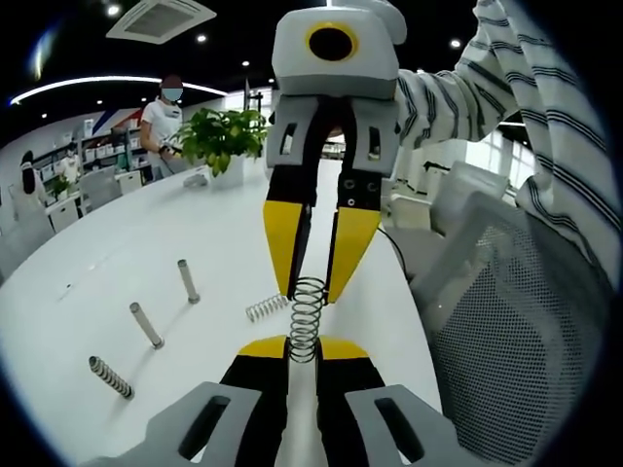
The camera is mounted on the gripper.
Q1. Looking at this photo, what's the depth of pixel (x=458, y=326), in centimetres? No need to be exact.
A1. 19

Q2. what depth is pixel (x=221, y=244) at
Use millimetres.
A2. 354

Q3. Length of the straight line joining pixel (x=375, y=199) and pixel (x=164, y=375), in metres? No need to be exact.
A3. 0.23

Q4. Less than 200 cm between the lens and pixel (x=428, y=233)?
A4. yep

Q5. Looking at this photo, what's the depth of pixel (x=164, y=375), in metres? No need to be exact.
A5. 0.13

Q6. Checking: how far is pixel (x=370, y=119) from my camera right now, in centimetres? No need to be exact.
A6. 11

